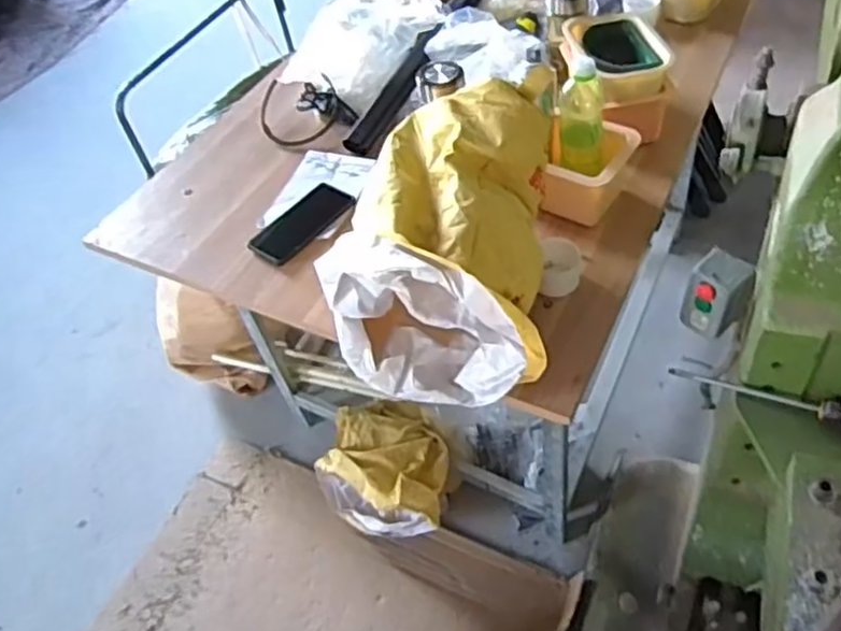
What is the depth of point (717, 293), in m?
0.751
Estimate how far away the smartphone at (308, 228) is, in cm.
109.8
